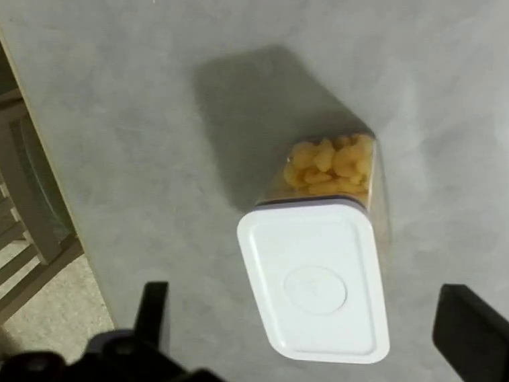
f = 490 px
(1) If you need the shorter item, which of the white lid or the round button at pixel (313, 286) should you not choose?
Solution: the white lid
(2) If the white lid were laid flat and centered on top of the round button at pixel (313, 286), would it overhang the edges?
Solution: yes
